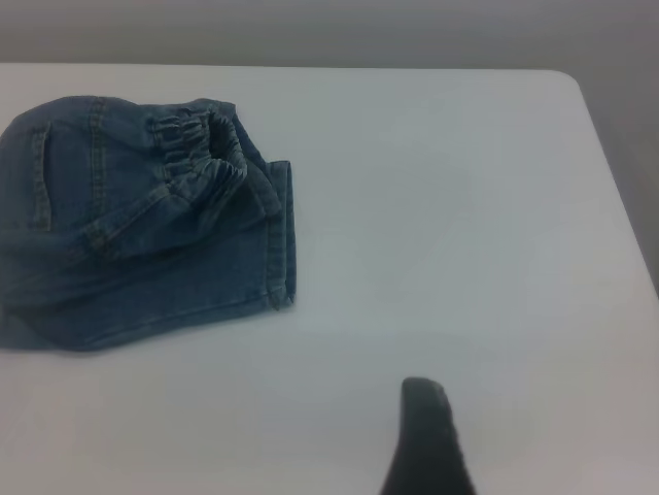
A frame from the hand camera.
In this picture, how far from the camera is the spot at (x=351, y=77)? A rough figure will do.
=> About 692 millimetres.
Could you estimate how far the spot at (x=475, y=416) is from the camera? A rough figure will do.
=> About 442 millimetres.
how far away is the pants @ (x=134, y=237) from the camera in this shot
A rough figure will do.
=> About 469 millimetres.
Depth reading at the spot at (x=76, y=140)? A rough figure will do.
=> About 526 millimetres.
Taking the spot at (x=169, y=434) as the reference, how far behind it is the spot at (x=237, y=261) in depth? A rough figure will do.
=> About 81 millimetres.
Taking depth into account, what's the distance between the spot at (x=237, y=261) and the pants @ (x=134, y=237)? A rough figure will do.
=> About 85 millimetres.
